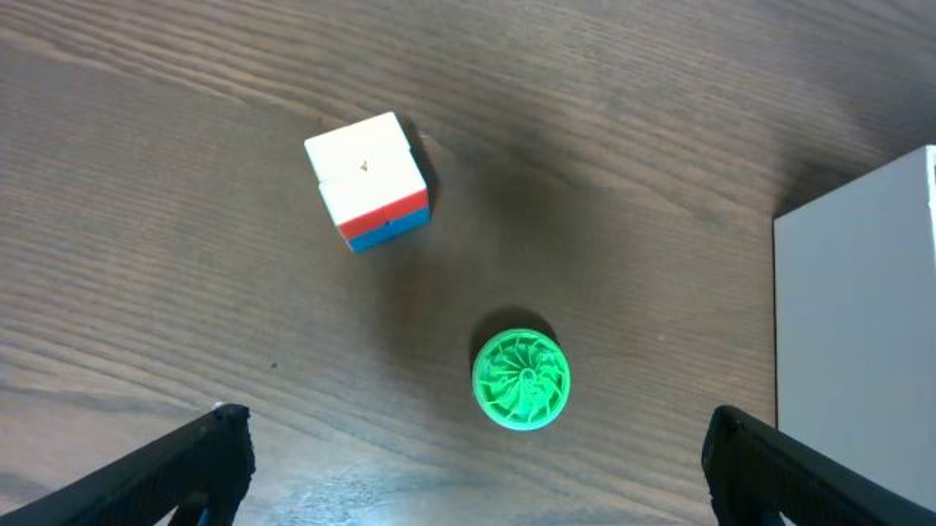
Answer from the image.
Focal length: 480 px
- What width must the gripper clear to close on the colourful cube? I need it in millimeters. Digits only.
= 49
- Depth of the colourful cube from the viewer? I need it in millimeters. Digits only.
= 237
